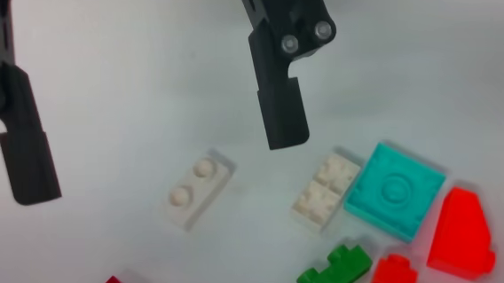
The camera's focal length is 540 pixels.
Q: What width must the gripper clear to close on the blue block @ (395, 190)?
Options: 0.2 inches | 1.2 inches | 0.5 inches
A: 1.2 inches
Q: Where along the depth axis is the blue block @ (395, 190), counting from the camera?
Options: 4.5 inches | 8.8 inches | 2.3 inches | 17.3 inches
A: 8.8 inches
